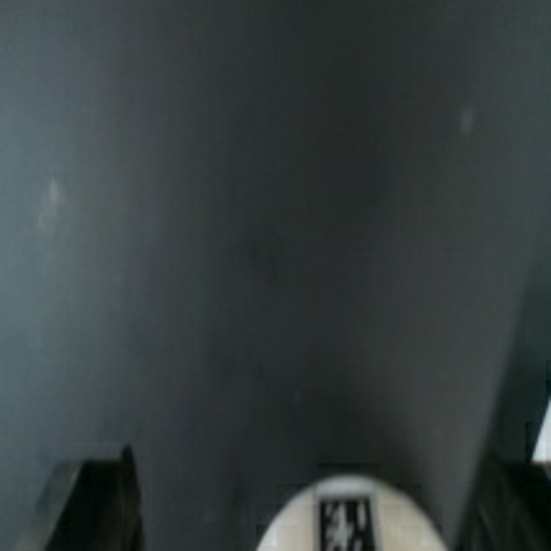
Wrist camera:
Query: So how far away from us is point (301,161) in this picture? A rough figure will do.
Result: 15 centimetres
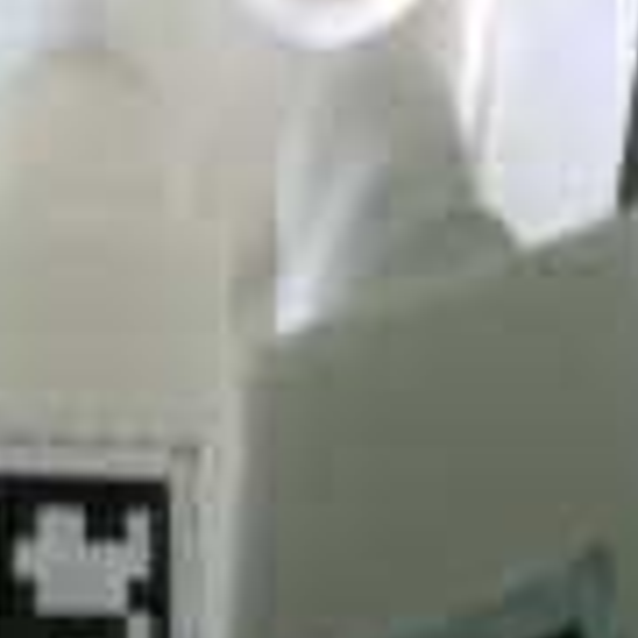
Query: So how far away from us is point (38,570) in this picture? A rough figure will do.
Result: 13 centimetres
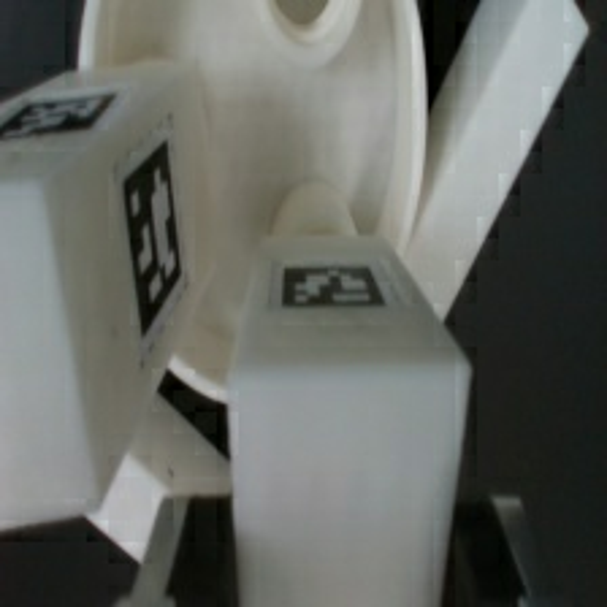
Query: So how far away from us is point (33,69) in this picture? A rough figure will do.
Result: 15 centimetres
